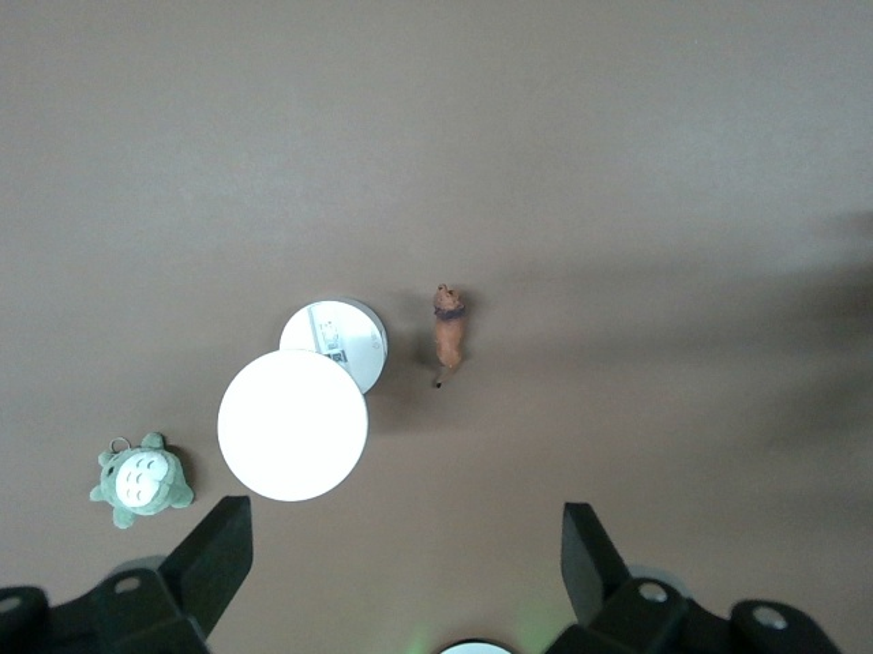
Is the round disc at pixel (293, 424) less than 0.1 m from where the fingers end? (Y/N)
N
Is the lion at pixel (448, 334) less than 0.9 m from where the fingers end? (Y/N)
Y
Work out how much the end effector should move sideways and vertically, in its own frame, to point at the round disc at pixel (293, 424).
0.105 m to the left, 0.031 m down
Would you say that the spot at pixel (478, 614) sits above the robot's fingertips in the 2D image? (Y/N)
N
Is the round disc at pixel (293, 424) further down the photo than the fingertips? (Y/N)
N
